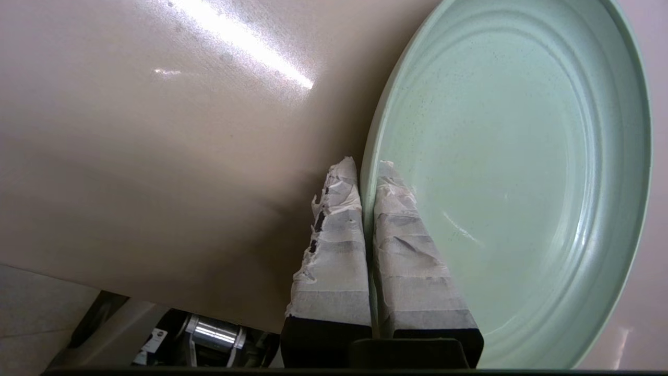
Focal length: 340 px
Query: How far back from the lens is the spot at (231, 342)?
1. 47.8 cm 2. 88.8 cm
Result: 2
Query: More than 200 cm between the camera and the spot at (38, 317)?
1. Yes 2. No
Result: 2
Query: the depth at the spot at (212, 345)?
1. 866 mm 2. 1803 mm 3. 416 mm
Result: 1
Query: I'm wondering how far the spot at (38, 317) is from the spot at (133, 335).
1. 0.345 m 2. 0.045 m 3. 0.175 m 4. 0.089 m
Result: 1
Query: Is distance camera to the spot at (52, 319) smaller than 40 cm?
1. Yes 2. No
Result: 2
